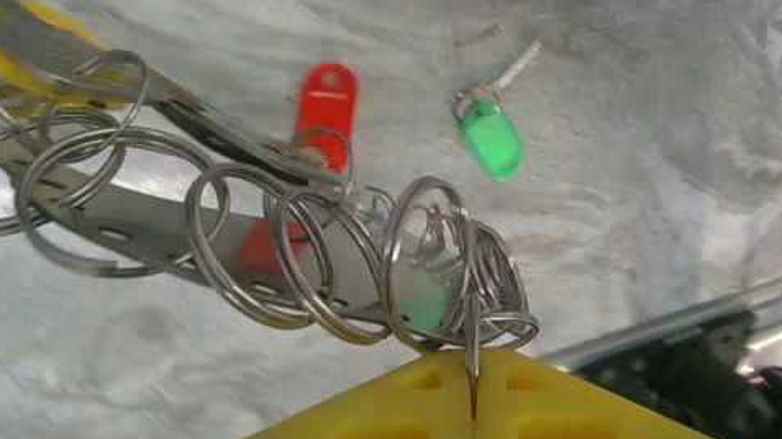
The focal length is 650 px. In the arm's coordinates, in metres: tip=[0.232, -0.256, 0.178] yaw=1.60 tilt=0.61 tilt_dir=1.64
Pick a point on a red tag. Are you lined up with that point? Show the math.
Red tag: at (327, 94)
Where the gripper would land if lowered vertically: (189, 85)
Offset right in the picture ~ 0.049 m
Offset up in the picture ~ -0.013 m
Picture right, in the arm's axes = (cos(yaw), sin(yaw)) = (cos(1.60), sin(1.60)) = (-0.029, 1.000)
Picture up, in the arm's axes = (-sin(yaw), cos(yaw)) = (-1.000, -0.029)
Move = offset right * picture right + offset up * picture up = 0.049 * (-0.029, 1.000) + (-0.013) * (-1.000, -0.029) = (0.012, 0.049) m
Goal = tip + move = (0.232, -0.256) + (0.012, 0.049) = (0.244, -0.207) m
Distance to move = sqrt(0.012**2 + 0.049**2) = 0.050 m
Lined up (within 0.02 m)? 0.050 >= 0.02, so no
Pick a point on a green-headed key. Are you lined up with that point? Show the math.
Green-headed key: at (494, 141)
Where the gripper would land if lowered vertically: (189, 85)
Offset right in the picture ~ 0.127 m
Offset up in the picture ~ -0.053 m
Picture right, in the arm's axes = (cos(yaw), sin(yaw)) = (cos(1.60), sin(1.60)) = (-0.029, 1.000)
Picture up, in the arm's axes = (-sin(yaw), cos(yaw)) = (-1.000, -0.029)
Move = offset right * picture right + offset up * picture up = 0.127 * (-0.029, 1.000) + (-0.053) * (-1.000, -0.029) = (0.049, 0.129) m
Goal = tip + move = (0.232, -0.256) + (0.049, 0.129) = (0.281, -0.127) m
Distance to move = sqrt(0.049**2 + 0.129**2) = 0.138 m
Lined up (within 0.02 m)? 0.138 >= 0.02, so no
